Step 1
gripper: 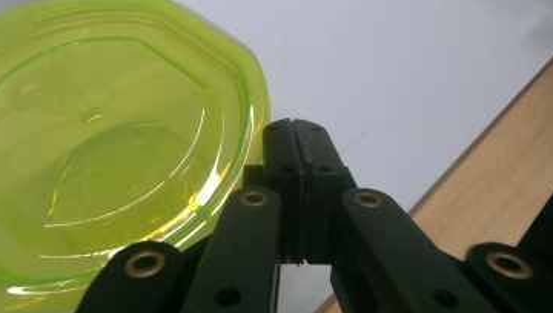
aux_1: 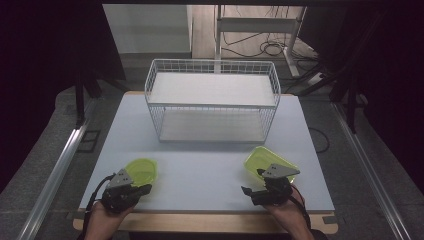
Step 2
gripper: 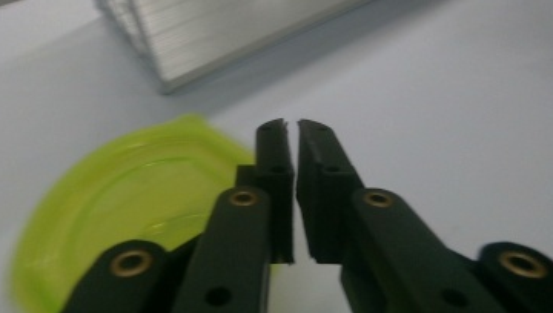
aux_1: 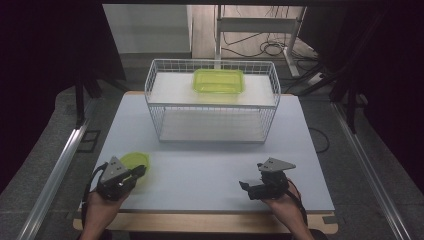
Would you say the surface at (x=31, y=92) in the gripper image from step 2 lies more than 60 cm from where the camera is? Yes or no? no
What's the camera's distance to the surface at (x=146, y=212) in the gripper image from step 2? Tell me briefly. Approximately 16.9 cm.
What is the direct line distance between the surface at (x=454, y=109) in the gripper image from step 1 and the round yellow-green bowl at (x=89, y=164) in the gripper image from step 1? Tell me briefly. roughly 20.8 cm
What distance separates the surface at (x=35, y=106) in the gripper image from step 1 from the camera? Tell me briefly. It's roughly 16.6 cm from the lens.
